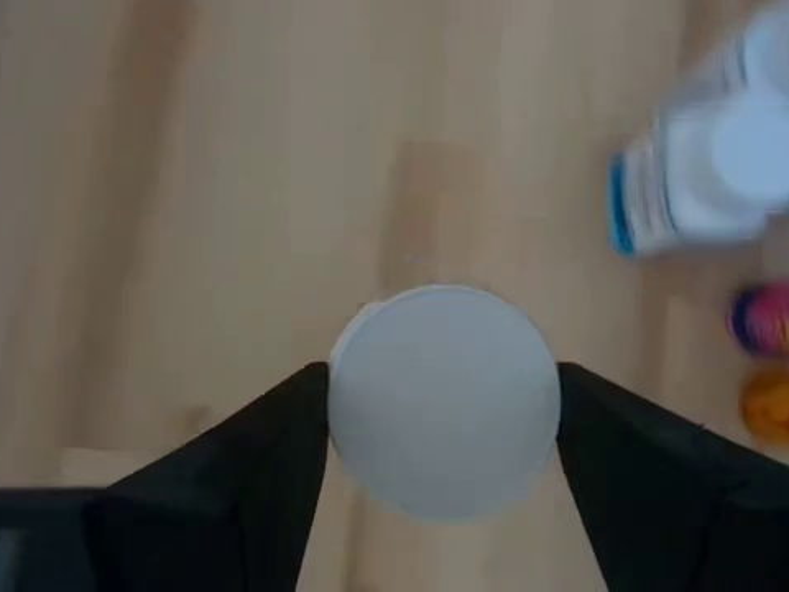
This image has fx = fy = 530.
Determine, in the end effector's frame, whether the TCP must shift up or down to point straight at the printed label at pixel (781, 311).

Down.

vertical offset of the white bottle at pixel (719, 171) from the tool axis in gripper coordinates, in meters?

0.035 meters up.

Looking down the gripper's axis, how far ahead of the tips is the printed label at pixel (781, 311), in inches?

About 4.7 inches.

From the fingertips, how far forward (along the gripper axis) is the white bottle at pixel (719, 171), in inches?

About 3.5 inches.

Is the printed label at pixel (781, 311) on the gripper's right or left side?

Right.

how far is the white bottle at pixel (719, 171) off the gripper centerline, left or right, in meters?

0.099 meters to the right.

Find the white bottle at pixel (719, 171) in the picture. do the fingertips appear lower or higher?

Lower.

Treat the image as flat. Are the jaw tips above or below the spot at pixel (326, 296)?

Below.

